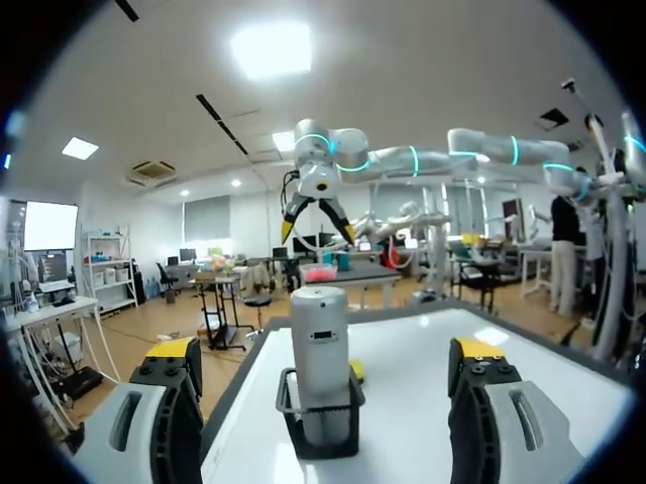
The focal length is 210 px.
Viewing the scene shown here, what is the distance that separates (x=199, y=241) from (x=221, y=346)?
3794 millimetres

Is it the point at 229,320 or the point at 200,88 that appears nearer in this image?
the point at 200,88

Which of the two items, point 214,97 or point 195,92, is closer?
point 195,92

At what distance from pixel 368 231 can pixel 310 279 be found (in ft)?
1.95

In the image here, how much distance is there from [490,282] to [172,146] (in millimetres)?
4611

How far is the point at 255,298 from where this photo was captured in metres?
2.37

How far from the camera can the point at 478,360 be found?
0.06 m

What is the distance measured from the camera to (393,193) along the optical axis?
5053mm

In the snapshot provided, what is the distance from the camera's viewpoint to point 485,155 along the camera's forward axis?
512mm

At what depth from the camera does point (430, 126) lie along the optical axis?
2.53m

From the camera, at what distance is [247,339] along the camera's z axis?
2150 millimetres

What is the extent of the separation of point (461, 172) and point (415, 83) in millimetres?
1932

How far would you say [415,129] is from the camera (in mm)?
2694

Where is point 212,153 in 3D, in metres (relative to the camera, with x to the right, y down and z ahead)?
(-1.906, -1.586, 2.903)

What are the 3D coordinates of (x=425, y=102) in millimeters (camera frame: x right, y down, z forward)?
(1193, -1809, 1960)

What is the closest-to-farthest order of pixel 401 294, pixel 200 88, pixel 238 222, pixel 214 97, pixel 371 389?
pixel 371 389, pixel 200 88, pixel 214 97, pixel 401 294, pixel 238 222

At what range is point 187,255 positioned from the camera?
15.279ft
